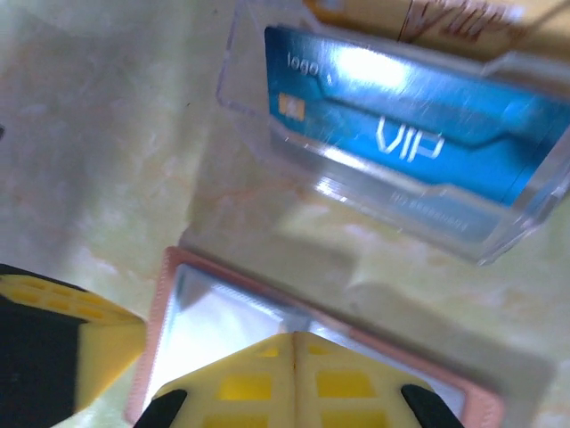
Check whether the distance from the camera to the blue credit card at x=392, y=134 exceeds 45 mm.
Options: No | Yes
Yes
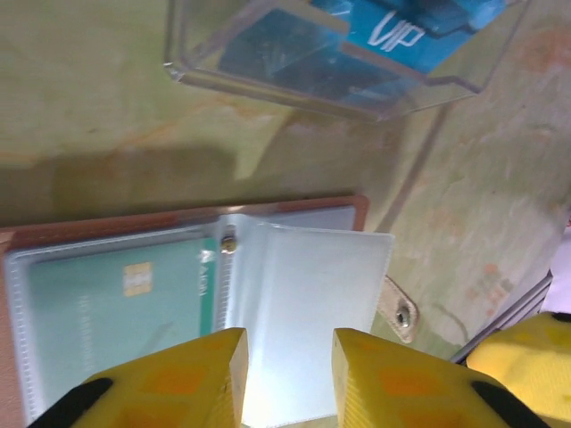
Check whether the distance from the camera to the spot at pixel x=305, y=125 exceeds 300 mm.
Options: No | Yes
No
